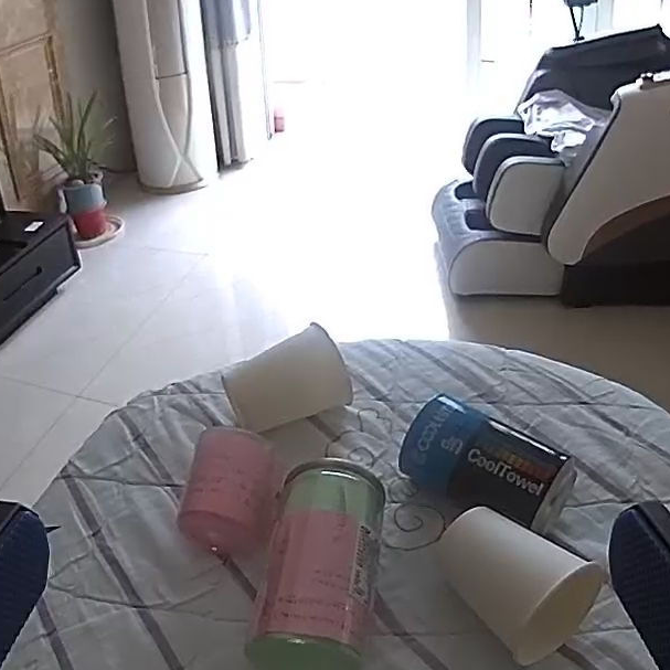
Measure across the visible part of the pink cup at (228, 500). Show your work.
Actual span ≈ 8.3 cm
Edges: (215, 551), (247, 432)
Apparent span = sqrt((247 - 215)^2 + (551 - 432)^2) = 123 px
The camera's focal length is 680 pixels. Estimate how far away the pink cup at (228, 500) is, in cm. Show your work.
Distance from the camera = focal length * actual span / apparent span = 680 * 8.3 / 123 = 45.9 cm
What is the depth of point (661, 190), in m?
1.658
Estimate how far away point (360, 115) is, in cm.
324.2
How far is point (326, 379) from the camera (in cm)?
52.1
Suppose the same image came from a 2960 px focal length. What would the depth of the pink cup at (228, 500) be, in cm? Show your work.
Distance from the camera = focal length * actual span / apparent span = 2960 * 8.3 / 123 = 199.7 cm
